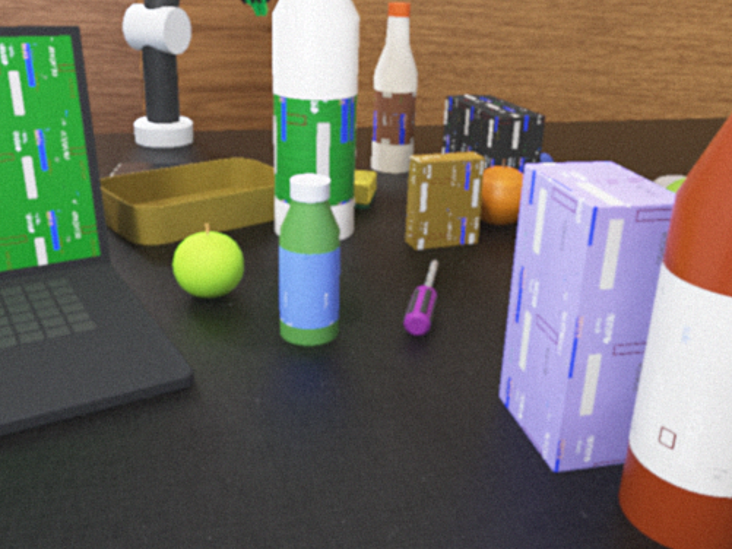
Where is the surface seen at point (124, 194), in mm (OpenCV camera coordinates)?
(-285, -94, 913)

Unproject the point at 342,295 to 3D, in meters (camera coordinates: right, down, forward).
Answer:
(-0.021, 0.019, 0.709)

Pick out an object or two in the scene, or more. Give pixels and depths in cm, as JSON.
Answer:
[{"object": "box", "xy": [493, 130], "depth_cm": 98.8}, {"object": "screwdriver", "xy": [421, 305], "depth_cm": 64.1}]

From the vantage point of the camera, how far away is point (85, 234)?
71.5 centimetres

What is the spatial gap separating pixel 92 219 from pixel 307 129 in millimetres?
227

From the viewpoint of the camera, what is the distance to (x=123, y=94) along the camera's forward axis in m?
2.502

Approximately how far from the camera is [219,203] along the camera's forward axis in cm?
84.4

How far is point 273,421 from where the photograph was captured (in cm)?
51.9

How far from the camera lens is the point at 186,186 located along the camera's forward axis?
0.960 meters

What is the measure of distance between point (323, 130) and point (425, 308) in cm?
24.9

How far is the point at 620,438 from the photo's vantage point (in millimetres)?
478

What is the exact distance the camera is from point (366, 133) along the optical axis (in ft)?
4.395

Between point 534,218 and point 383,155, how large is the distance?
2.103 feet

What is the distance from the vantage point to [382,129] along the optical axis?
3.572 feet
